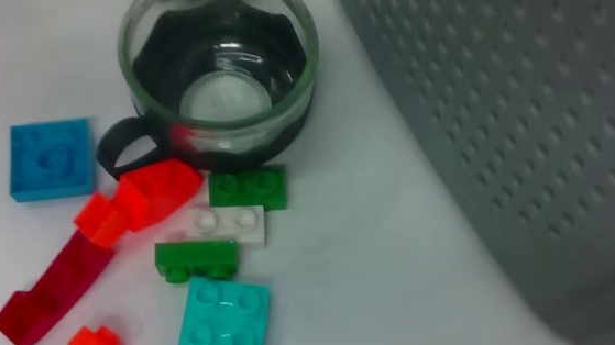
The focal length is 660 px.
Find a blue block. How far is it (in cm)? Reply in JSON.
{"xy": [53, 167], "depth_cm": 27.7}
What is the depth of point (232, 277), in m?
0.269
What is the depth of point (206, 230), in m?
0.268
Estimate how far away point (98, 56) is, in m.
0.308
